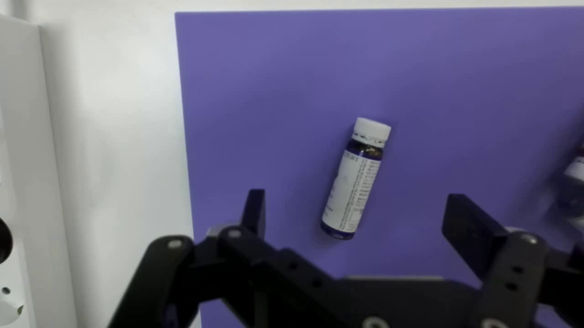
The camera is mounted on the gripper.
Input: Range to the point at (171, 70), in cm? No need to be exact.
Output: It's roughly 21 cm from the lens.
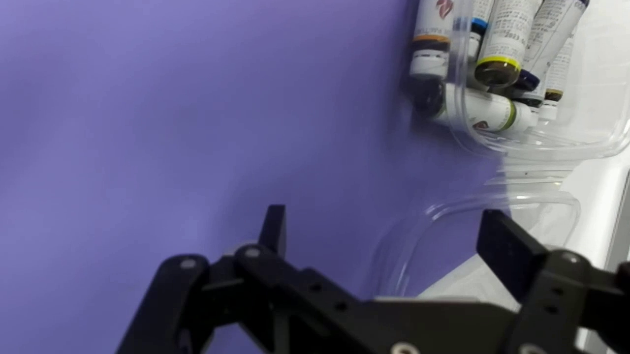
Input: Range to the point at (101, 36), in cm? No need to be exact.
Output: It's roughly 15 cm from the lens.
